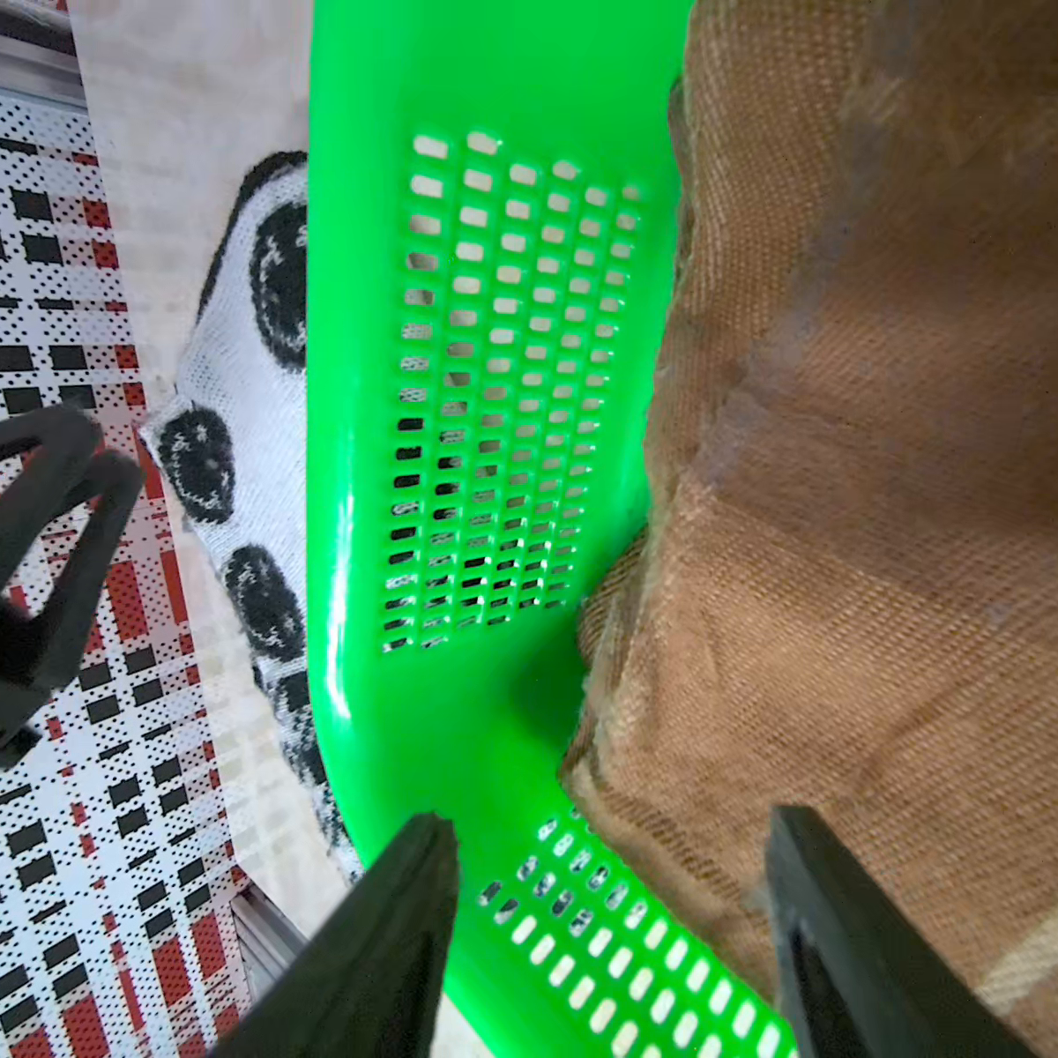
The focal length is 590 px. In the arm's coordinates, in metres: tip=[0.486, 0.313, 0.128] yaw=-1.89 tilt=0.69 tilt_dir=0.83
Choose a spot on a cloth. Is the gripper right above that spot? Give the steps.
Cloth: at (1024, 600)
Where the gripper would land: (755, 706)
Error right in the picture ≈ 0.050 m
Error up in the picture ≈ 0.034 m
Picture right, in the arm's axes = (cos(yaw), sin(yaw)) = (cos(-1.89), sin(-1.89)) = (-0.314, -0.949)
Picture up, in the arm's axes = (-sin(yaw), cos(yaw)) = (0.949, -0.314)
Move = error right × picture right + error up × picture up = 0.050 × (-0.314, -0.949) + 0.034 × (0.949, -0.314) = (0.017, -0.058) m
Target = tip + move = (0.486, 0.313) + (0.017, -0.058) = (0.503, 0.255) m
Length of the move = √(0.017² + (-0.058)²) = 0.060 m
Lined up (within 0.02 m)? 0.060 ≥ 0.02, so no
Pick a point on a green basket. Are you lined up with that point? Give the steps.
Green basket: at (495, 189)
Where the gripper would land: (755, 706)
Error right in the picture ≈ -0.062 m
Error up in the picture ≈ 0.113 m
Picture right, in the arm's axes = (cos(yaw), sin(yaw)) = (cos(-1.89), sin(-1.89)) = (-0.314, -0.949)
Picture up, in the arm's axes = (-sin(yaw), cos(yaw)) = (0.949, -0.314)
Move = error right × picture right + error up × picture up = -0.062 × (-0.314, -0.949) + 0.113 × (0.949, -0.314) = (0.127, 0.023) m
Target = tip + move = (0.486, 0.313) + (0.127, 0.023) = (0.613, 0.336) m
Length of the move = √(0.127² + 0.023²) = 0.129 m
Lined up (within 0.02 m)? 0.129 ≥ 0.02, so no
